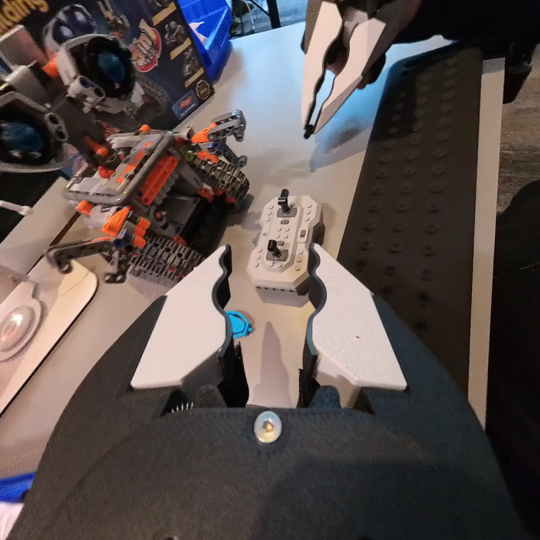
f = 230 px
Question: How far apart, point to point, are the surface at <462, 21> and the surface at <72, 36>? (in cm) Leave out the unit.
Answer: 49

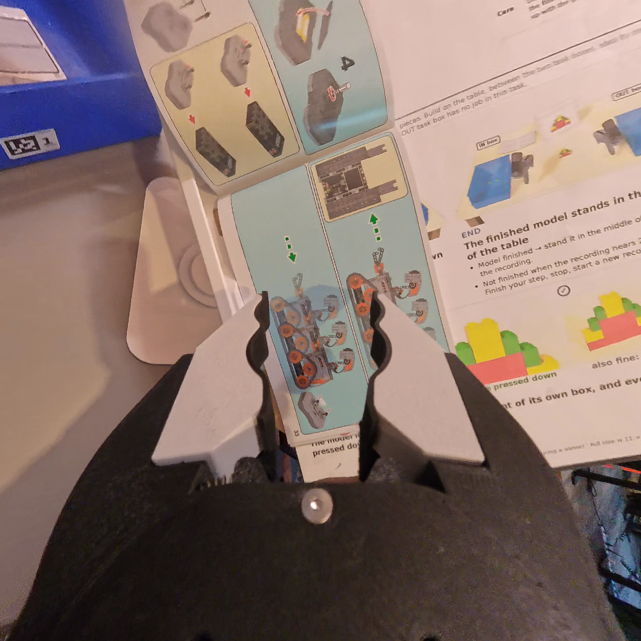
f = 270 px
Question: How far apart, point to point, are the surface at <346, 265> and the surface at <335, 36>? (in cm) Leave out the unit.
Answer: 12

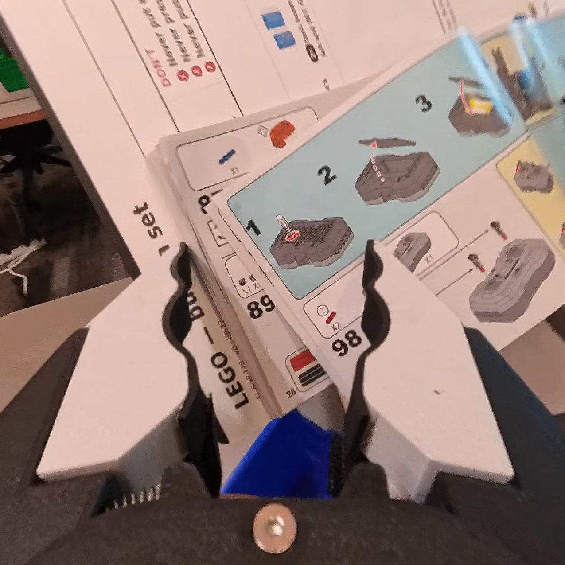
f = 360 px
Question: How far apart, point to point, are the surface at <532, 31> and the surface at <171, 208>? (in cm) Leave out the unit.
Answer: 24

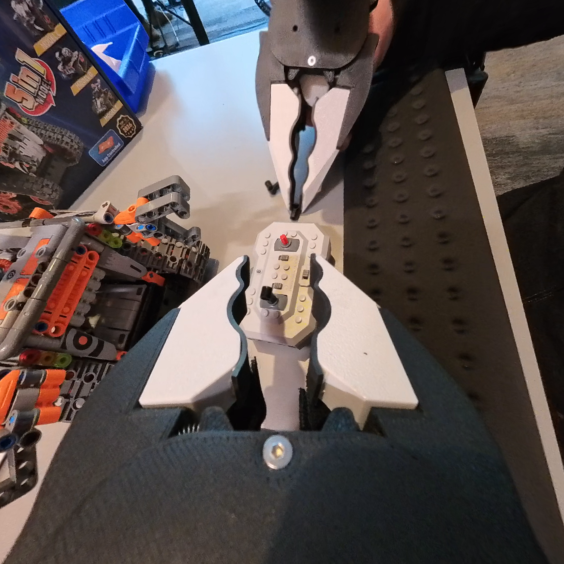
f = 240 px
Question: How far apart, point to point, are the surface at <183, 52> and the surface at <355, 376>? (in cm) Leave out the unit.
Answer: 67

